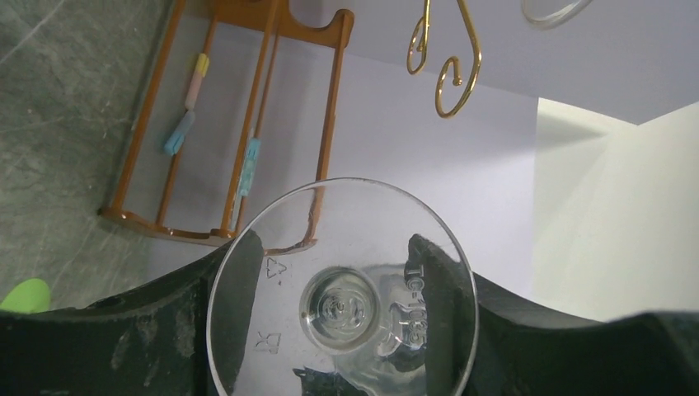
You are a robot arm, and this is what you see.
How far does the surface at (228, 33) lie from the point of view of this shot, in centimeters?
76.8 cm.
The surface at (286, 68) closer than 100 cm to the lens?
Yes.
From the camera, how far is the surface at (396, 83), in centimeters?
89.3 cm.
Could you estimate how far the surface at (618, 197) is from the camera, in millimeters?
1024 mm.
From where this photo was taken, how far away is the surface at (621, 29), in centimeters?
68.0 cm.
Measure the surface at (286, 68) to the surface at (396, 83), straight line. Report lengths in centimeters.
27.5 cm.
